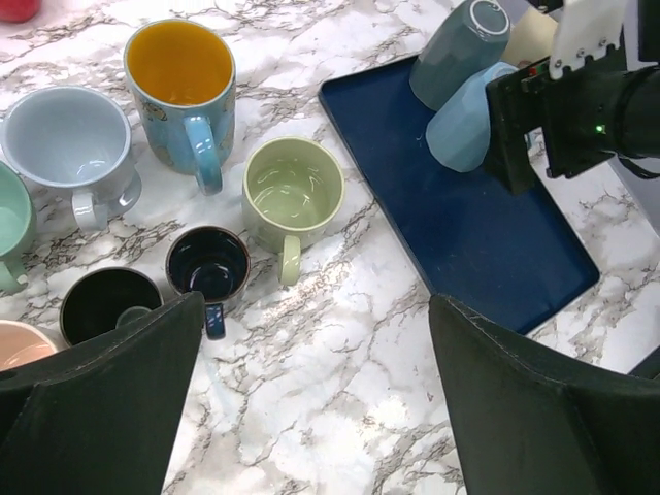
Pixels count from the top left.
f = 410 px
sideways alignment to the blue tray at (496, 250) = 20.0cm right
the green mug at (17, 210) separation from fingertips = 34.4cm
L/R of the dark mug at (207, 263) w.r.t. gripper = Left
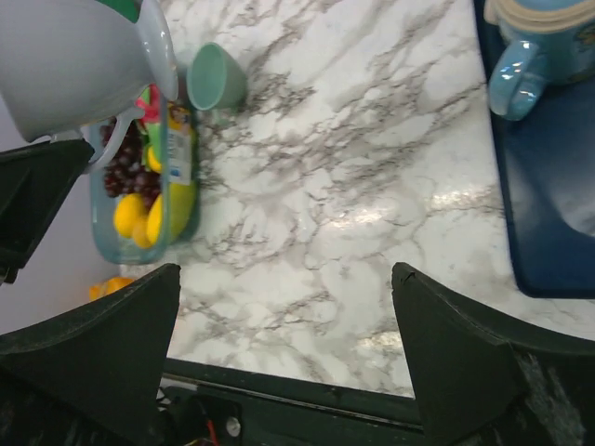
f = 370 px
sideways alignment to the mug at (542, 56) = 18.0cm right
the handle at (515, 88) separation from fingertips = 22.9cm
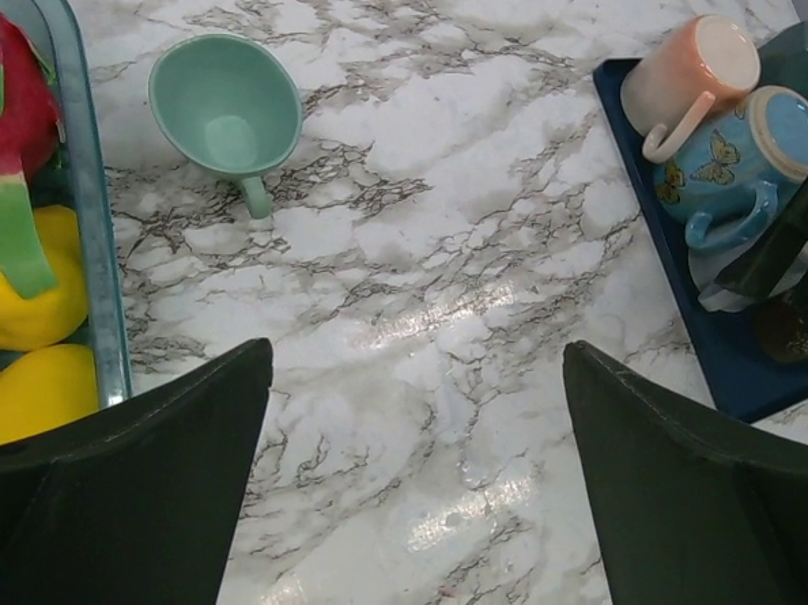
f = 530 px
sideways alignment to the teal bin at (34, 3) = 21.0cm left
the handle at (660, 148) separation from fingertips = 40.9cm
